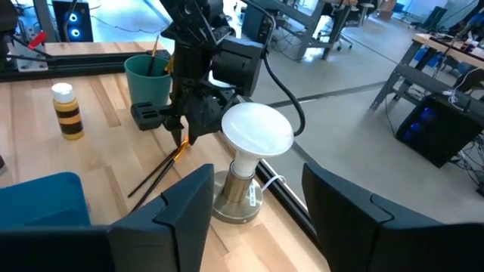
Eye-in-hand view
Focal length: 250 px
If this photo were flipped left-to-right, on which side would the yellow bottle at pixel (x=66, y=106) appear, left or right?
Right
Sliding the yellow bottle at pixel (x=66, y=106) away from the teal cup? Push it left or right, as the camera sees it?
Left
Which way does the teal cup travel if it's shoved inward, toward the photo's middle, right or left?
Right
